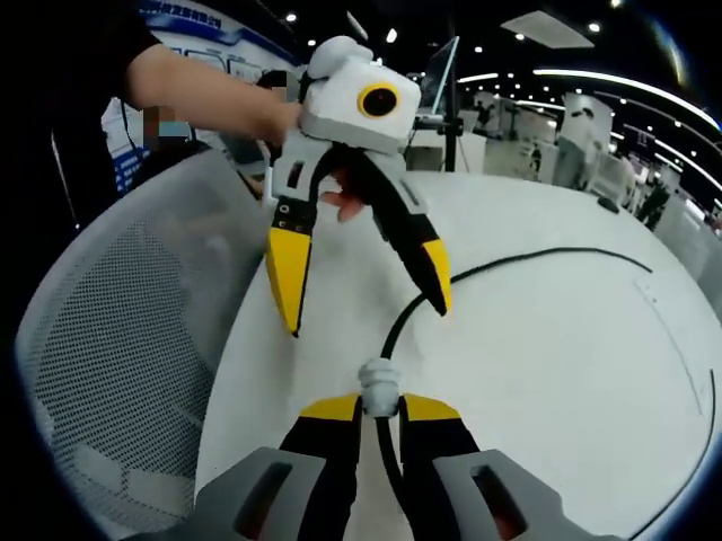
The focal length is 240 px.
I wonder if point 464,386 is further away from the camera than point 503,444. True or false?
true
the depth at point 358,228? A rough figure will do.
33 cm
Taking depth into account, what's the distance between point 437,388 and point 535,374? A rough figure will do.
8 cm
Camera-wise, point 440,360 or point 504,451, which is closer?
point 504,451
